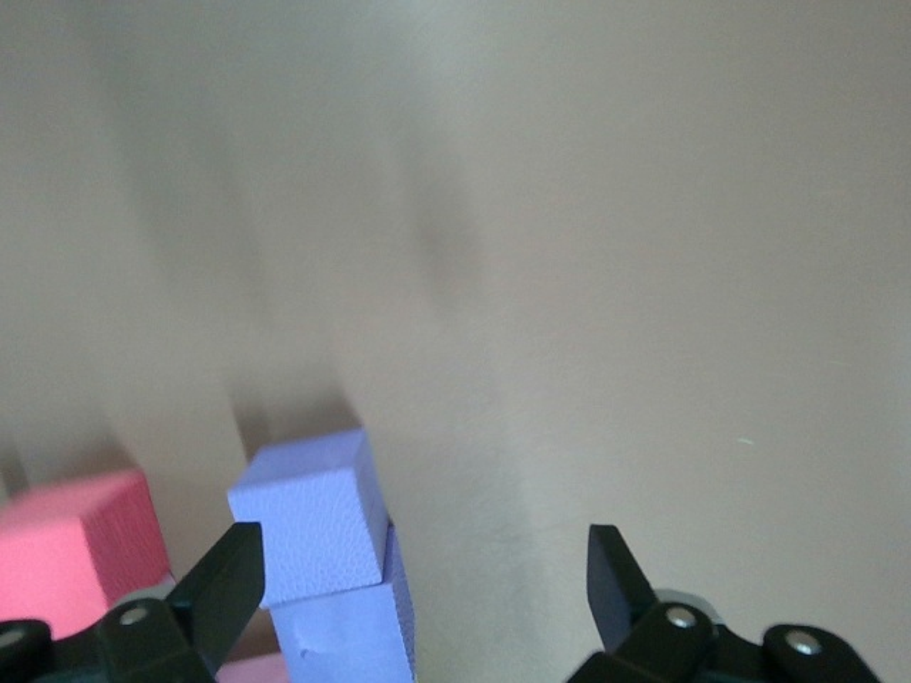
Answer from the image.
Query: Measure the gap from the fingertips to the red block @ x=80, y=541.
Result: about 0.182 metres
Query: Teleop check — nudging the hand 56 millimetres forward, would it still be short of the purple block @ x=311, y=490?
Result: yep
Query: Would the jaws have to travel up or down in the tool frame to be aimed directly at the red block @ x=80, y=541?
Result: down
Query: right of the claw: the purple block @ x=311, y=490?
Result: nope
